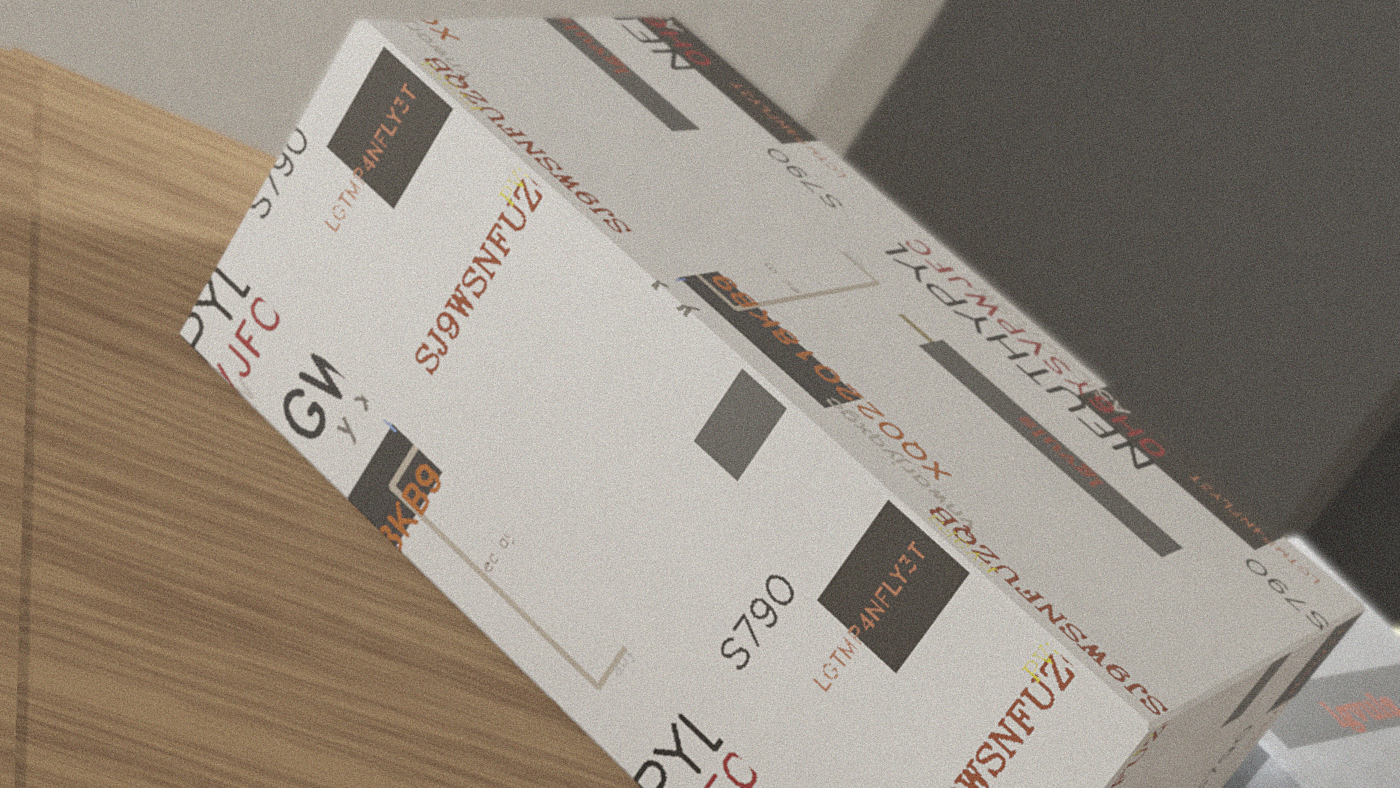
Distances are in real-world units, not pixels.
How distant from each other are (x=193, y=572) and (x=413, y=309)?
5.5 centimetres

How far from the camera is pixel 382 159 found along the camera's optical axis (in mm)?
452

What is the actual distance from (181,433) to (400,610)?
44 millimetres

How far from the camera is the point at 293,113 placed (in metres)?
3.323

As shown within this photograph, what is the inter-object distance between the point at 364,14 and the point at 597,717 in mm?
2881

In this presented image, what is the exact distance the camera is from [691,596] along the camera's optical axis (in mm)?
433

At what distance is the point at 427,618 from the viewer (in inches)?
17.66

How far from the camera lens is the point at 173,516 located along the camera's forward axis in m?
0.434

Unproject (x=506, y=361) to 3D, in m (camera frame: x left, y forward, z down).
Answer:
(0.029, 0.445, -0.005)

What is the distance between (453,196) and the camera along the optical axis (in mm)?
446

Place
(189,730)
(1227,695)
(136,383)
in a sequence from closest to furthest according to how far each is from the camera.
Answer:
(189,730)
(1227,695)
(136,383)

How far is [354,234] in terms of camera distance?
456 mm

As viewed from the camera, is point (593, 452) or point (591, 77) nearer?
point (593, 452)

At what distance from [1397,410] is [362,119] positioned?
1990mm

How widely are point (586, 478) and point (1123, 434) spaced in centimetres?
9.5

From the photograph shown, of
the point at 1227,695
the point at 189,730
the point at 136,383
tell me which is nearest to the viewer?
the point at 189,730

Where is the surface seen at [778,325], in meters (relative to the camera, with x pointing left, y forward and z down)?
(-0.012, 0.442, -0.010)

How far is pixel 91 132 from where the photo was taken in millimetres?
518

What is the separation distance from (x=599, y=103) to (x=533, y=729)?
103 millimetres

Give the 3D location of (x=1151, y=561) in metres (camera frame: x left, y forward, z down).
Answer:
(-0.067, 0.446, 0.025)

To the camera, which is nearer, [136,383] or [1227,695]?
[1227,695]

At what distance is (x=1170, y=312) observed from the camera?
7.564 ft
